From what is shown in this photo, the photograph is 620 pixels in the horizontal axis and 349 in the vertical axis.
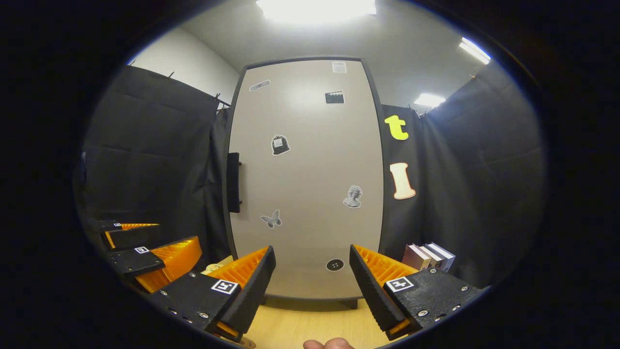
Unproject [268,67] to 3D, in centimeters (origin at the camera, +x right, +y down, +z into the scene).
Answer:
(-13.3, -38.8, 35.0)

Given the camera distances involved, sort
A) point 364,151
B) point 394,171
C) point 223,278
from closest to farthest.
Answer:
point 223,278
point 364,151
point 394,171

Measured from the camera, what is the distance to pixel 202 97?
102.9 cm

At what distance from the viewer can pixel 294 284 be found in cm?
32.1

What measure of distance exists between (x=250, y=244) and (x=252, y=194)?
5.69 inches

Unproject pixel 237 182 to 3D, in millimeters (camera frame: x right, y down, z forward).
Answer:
(-159, 12, 307)

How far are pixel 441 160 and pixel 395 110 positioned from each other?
0.590 meters

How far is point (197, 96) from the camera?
95.9cm

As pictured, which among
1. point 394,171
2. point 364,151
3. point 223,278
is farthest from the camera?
point 394,171

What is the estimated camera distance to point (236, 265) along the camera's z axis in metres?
0.098

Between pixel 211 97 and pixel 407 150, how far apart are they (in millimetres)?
1886

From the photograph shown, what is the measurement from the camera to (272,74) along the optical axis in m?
0.345

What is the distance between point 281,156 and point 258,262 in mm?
259

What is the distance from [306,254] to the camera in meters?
0.320

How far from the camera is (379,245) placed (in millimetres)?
295

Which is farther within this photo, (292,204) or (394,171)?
(394,171)

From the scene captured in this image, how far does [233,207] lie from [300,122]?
26.0 cm

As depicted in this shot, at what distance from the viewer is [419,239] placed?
0.792 metres

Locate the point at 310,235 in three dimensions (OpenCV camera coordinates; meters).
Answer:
(-0.001, 0.144, 0.319)

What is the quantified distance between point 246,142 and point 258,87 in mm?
191

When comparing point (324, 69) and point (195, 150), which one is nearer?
point (324, 69)

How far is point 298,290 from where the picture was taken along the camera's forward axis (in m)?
0.320
